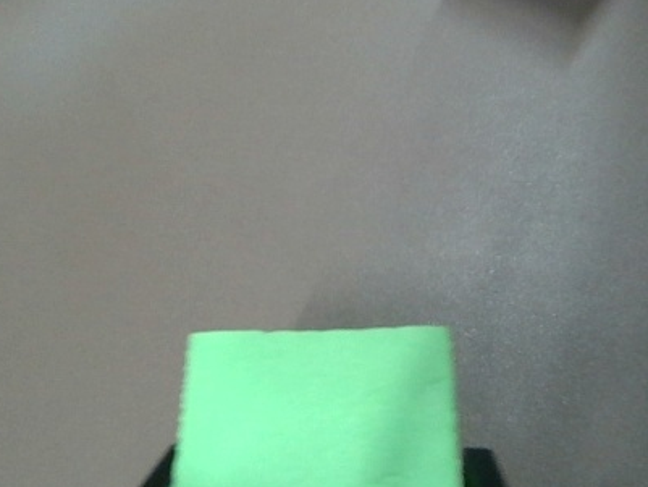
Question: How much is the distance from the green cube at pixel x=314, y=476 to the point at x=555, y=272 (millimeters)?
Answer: Roughly 115 millimeters

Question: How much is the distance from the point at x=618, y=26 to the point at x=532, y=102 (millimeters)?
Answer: Roughly 53 millimeters

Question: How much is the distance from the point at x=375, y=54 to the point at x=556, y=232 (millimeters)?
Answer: Roughly 108 millimeters

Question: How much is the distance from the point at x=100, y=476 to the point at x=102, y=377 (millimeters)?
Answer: Roughly 32 millimeters

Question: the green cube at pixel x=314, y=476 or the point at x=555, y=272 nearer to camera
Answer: The green cube at pixel x=314, y=476

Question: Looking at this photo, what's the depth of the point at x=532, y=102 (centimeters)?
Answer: Roughly 23.7 centimeters

